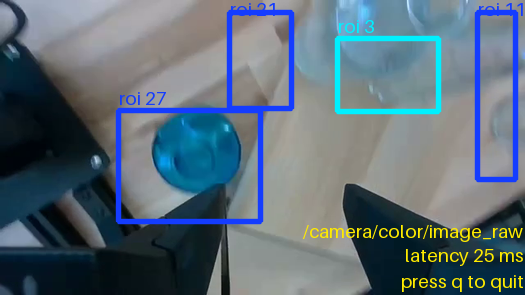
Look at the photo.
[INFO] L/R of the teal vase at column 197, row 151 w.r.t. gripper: Left.
